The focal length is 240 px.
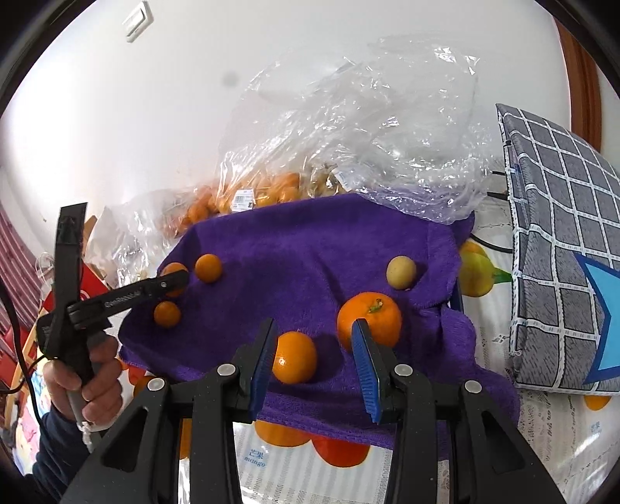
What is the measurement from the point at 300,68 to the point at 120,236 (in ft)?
1.922

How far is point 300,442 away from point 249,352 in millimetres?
91

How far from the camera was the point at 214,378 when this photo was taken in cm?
7.0

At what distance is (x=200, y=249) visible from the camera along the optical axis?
318mm

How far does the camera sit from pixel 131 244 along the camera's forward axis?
0.357m

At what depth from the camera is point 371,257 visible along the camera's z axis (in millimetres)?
213

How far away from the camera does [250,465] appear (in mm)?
118

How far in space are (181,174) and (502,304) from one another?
623 millimetres

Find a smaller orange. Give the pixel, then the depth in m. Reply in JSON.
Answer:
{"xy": [293, 357], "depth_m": 0.140}

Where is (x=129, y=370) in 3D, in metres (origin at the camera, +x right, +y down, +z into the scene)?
(-0.231, 0.132, 0.208)

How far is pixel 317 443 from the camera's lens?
0.122 m

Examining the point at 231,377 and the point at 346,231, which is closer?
the point at 231,377

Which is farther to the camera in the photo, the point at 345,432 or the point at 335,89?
the point at 335,89

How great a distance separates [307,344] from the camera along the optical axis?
0.487 ft

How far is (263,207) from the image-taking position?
0.284 m

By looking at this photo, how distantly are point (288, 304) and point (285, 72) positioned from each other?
1.183 ft

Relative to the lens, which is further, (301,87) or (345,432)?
(301,87)

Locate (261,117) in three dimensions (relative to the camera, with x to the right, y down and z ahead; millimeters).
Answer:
(-84, -232, 320)

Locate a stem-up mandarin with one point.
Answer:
(370, 319)
